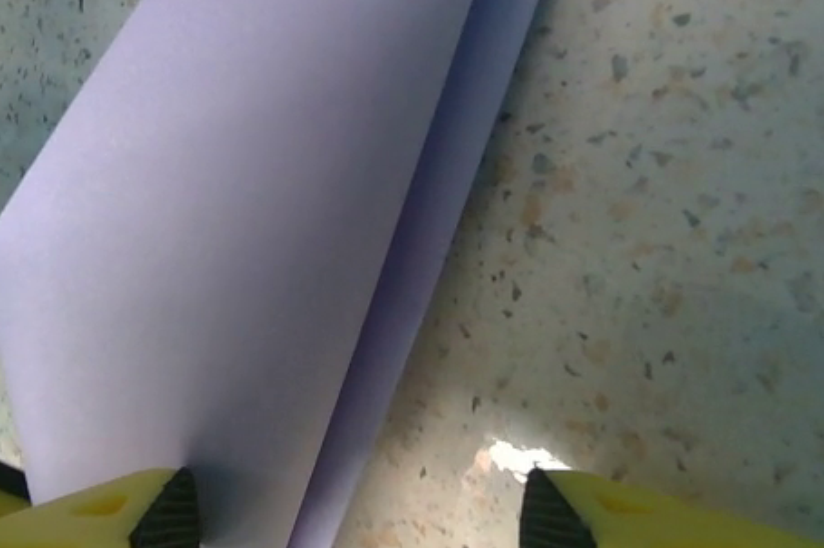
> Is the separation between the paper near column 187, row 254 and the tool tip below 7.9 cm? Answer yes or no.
yes
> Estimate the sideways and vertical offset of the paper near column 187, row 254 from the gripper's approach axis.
left by 2.2 cm; up by 3.0 cm
